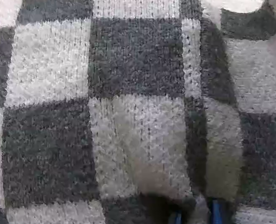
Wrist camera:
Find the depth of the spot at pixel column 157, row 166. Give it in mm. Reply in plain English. Seen from the camera, the spot at pixel column 157, row 166 lies at a depth of 107 mm.
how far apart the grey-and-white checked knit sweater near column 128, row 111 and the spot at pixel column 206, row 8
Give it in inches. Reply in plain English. The 3D distance between the grey-and-white checked knit sweater near column 128, row 111 and the spot at pixel column 206, row 8 comes to 3.0 in.
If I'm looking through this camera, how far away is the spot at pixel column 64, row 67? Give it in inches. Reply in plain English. From where the picture was taken, the spot at pixel column 64, row 67 is about 4.9 in away.
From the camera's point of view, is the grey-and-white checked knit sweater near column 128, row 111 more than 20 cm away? no
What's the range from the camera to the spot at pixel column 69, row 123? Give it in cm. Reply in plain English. From where the picture was taken, the spot at pixel column 69, row 123 is about 11.5 cm away.
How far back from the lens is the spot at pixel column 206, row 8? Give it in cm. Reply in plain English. The distance from the camera to the spot at pixel column 206, row 8 is 13.6 cm.
